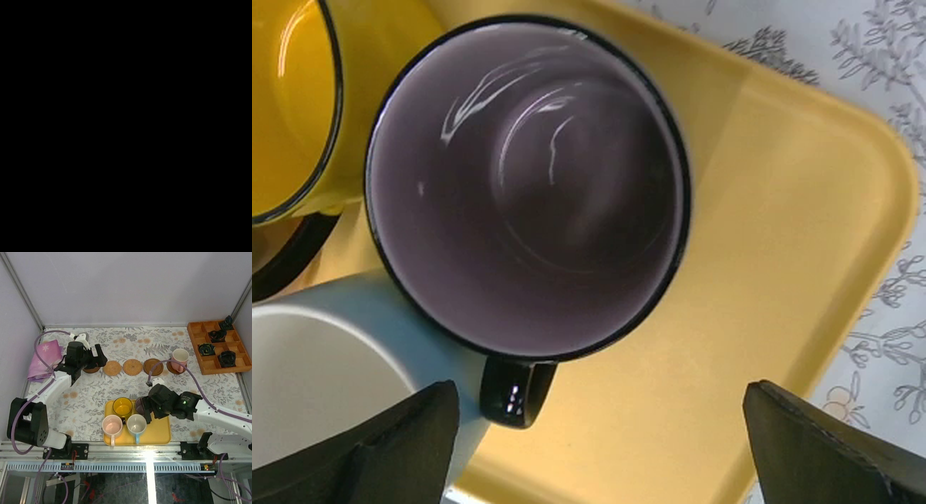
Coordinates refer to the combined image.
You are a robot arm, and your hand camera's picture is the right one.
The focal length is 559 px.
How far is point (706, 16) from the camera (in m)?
0.20
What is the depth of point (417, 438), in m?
0.12
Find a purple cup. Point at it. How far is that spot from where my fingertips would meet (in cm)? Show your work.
Where the fingertips would meet: at (601, 394), depth ≈ 14.9 cm
Purple cup: at (529, 190), depth ≈ 20.7 cm
Ahead = object depth − fingertip depth = 20.7 − 14.9 = 5.8 cm
Right of the fingertips ≈ -2.7 cm
Down from the fingertips ≈ -6.8 cm
Distance = √(ahead² + right² + down²) = √(5.8² + (-2.7)² + (-6.8)²) = 9.3 cm
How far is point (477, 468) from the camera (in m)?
0.28
